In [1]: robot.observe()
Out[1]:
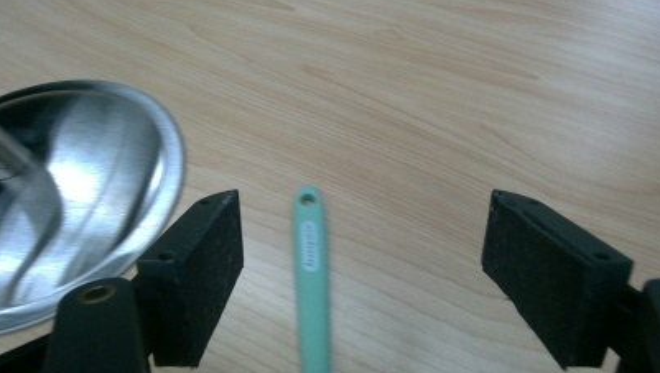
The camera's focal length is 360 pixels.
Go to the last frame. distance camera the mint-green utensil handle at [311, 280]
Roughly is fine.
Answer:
Roughly 16 centimetres from the viewpoint.
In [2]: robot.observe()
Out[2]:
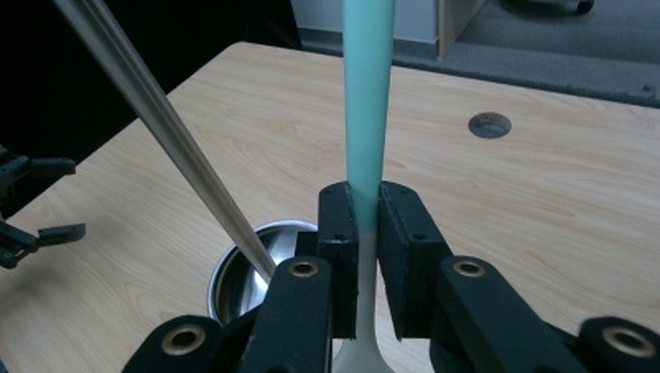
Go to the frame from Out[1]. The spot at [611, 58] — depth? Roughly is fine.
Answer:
The spot at [611, 58] sits about 24 centimetres away.
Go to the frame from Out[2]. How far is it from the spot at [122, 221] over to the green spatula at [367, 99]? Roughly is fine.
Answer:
Best guess: 49 centimetres.
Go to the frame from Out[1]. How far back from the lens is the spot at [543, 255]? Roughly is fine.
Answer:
Its depth is about 7 centimetres.
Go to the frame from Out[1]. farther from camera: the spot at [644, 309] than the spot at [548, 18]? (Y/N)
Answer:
N
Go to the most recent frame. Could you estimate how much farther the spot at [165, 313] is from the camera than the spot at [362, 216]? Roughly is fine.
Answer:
About 27 centimetres.
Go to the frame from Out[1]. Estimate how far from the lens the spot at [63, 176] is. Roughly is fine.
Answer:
19 centimetres, roughly.
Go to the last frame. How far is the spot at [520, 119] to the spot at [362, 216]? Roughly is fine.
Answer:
Roughly 41 centimetres in a straight line.
